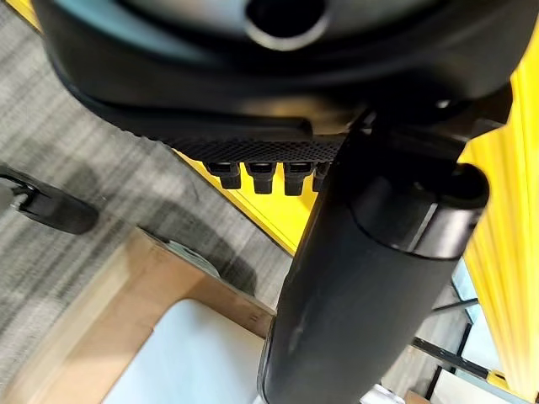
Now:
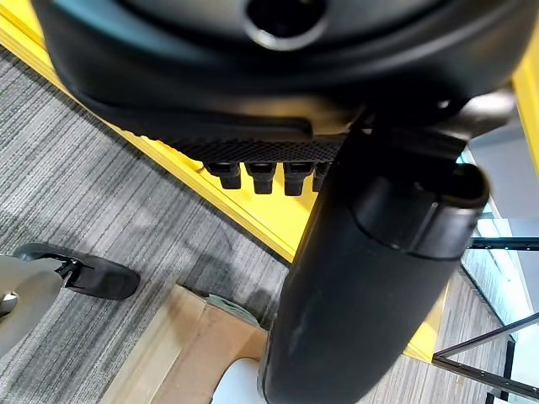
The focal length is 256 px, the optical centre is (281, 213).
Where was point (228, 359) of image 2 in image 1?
[173, 298]
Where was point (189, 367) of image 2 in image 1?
[132, 299]
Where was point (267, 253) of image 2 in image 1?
[236, 210]
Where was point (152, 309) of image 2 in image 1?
[111, 247]
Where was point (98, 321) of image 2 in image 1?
[53, 252]
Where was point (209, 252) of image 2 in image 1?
[174, 200]
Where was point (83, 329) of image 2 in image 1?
[38, 257]
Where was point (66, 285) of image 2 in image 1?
[19, 208]
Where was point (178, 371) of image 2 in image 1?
[121, 302]
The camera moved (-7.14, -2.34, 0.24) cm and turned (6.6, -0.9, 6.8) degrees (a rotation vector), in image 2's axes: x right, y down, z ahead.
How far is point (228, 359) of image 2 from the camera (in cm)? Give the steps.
Same point in image 1: (173, 298)
Lens distortion: small
With the camera's turn undone = (173, 298) rotated by (-6.6, 0.9, -6.8) degrees = (186, 344)
Shift in x = 186 - 228 = -42 px
Pixels from centre = 186 - 281 = -95 px
Depth = (focal length * move right - pixels from centre * move ahead) / shift = (256 * (-7.14) - (-95) * 0.24) / (-42) = (-1827.84 - (-22.8)) / (-42) = -1805.04 / (-42) = 43.0 cm
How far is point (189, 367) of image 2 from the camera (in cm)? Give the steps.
Same point in image 1: (132, 299)
Lens distortion: small
With the camera's turn undone = (132, 299) rotated by (-6.6, 0.9, -6.8) degrees = (143, 350)
Shift in x = 143 - 189 = -46 px
Pixels from centre = 143 - 281 = -138 px
Depth = (focal length * move right - pixels from centre * move ahead) / shift = (256 * (-7.14) - (-138) * 0.24) / (-46) = (-1827.84 - (-33.12)) / (-46) = -1794.72 / (-46) = 39.0 cm
